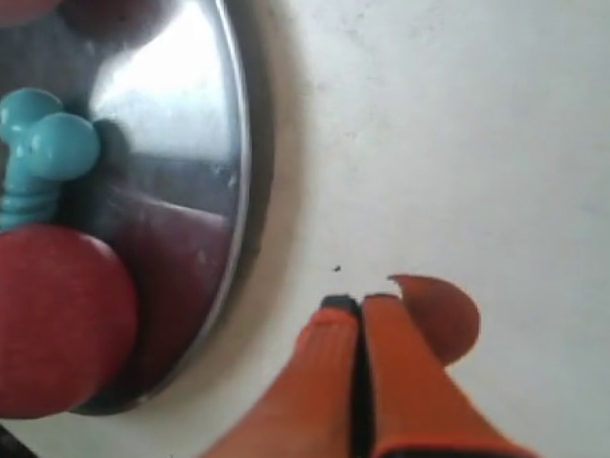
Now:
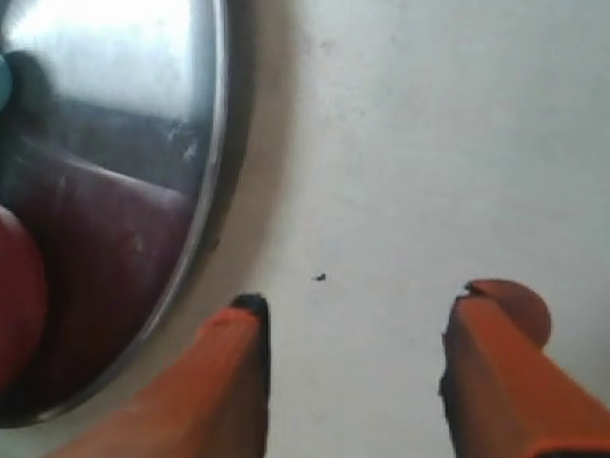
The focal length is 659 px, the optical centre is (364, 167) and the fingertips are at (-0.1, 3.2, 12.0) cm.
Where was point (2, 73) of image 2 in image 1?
[91, 137]
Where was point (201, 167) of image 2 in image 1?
[239, 191]
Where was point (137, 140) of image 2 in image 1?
[194, 178]
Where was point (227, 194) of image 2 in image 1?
[262, 211]
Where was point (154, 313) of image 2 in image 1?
[215, 309]
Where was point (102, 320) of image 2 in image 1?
[178, 320]
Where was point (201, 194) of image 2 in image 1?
[238, 212]
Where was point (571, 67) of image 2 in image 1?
[495, 83]
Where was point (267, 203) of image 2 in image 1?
[292, 214]
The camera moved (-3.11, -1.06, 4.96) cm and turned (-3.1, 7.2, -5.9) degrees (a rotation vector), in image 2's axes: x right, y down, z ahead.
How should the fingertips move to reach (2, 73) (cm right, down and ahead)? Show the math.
Same point in image 1: (91, 137)
Lens distortion: small
Corrected for the turn = (91, 137) rotated by (3.1, -7.2, 5.9) degrees = (-7, 64)
Disparity in x = -7 − 2 = -9 px, too small to triangulate
Depth by eye ≈ 24.3 cm
Right of the camera ≈ -13.2 cm
Down from the camera ≈ -3.4 cm
From the fingertips = (right, down, depth) − fingertips = (-13.2, -3.4, 24.3) − (-0.1, 3.2, 12.0) = (-13.1, -6.6, 12.3) cm
Would closing now pinch that exact spot? no
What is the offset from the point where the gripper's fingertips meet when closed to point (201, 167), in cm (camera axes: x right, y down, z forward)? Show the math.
Same point in image 1: (239, 191)
Lens distortion: small
Corrected for the turn = (239, 191) rotated by (3.1, -7.2, 5.9) degrees = (151, 138)
Disparity in x = 151 − 201 = -50 px
Pixels from centre = 151 − 364 = -213 px
Depth = (focal length × move right − pixels from centre × move ahead) / disparity = (659 × (-3.11) − (-213) × 4.96) / (-50) = (-2049.49 − (-1056.48)) / (-50) = -993.01 / (-50) = 19.9 cm
Right of the camera = (x − centre x) × depth / focal length = (201 − 364) × 19.9 / 659 = -4.9 cm
Down from the camera = (y − centre y) × depth / focal length = (167 − 167) × 19.9 / 659 = 0.0 cm
From the fingertips = (right, down, depth) − fingertips = (-4.9, 0.0, 19.9) − (-0.1, 3.2, 12.0) = (-4.8, -3.2, 7.9) cm
Would closing now pinch that exact spot? no
